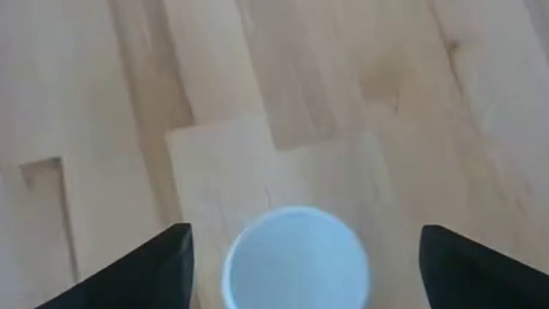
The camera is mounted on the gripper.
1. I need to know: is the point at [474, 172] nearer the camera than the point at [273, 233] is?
No
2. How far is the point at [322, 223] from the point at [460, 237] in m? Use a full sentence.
The Euclidean distance from the point at [322, 223] to the point at [460, 237] measures 0.034 meters.
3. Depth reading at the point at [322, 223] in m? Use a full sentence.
In this image, the depth of the point at [322, 223] is roughly 0.116 meters.
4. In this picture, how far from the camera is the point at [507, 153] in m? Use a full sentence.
Measured from the camera, the point at [507, 153] is 0.200 meters away.
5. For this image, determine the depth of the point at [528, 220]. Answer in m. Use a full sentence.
Relative to the camera, the point at [528, 220] sits at a depth of 0.192 meters.
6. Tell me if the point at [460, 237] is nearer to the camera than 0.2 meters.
Yes
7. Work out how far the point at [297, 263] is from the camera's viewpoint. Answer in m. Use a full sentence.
The z-distance from the camera to the point at [297, 263] is 0.113 meters.
